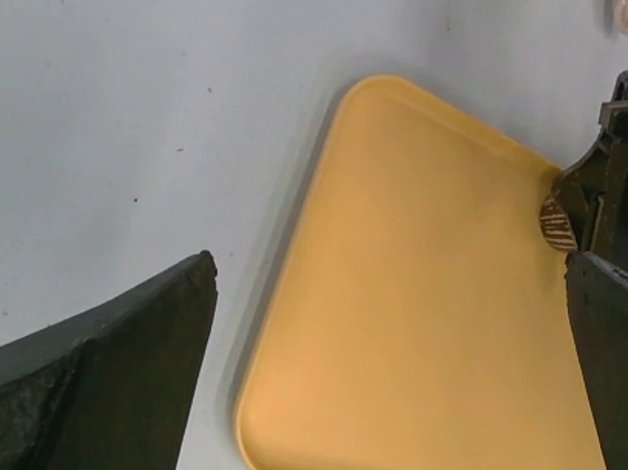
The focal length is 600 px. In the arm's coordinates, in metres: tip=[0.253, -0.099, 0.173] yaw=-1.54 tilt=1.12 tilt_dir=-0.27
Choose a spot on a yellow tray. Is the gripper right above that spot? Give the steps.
Yellow tray: at (412, 382)
Where the gripper would land: (219, 276)
Error right in the picture ≈ 0.108 m
Error up in the picture ≈ -0.058 m
Picture right, in the arm's axes = (cos(yaw), sin(yaw)) = (cos(-1.54), sin(-1.54)) = (0.031, -1.000)
Picture up, in the arm's axes = (-sin(yaw), cos(yaw)) = (1.000, 0.031)
Move = error right · picture right + error up · picture up = 0.108 · (0.031, -1.000) + (-0.058) · (1.000, 0.031) = (-0.055, -0.110) m
Goal = tip + move = (0.253, -0.099) + (-0.055, -0.110) = (0.198, -0.209) m
Length of the move = √((-0.055)² + (-0.110)²) = 0.123 m
Lined up (within 0.02 m)? 0.123 ≥ 0.02, so no
